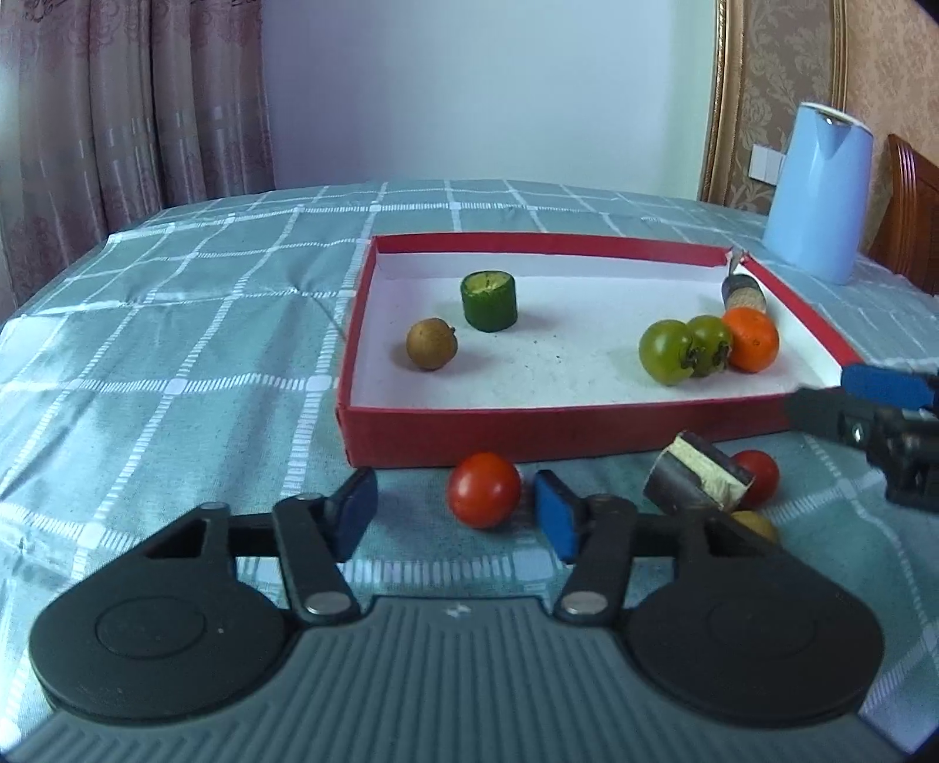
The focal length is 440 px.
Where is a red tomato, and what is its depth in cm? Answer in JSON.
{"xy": [485, 490], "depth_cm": 14.4}
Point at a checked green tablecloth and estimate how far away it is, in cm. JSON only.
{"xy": [176, 329], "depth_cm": 26.0}
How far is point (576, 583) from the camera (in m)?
0.066
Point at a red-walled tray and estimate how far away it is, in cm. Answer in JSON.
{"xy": [529, 426], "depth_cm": 16.3}
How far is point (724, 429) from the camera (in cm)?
18.0
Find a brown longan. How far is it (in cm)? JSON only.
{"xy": [432, 344], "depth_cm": 21.7}
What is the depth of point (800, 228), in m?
0.420
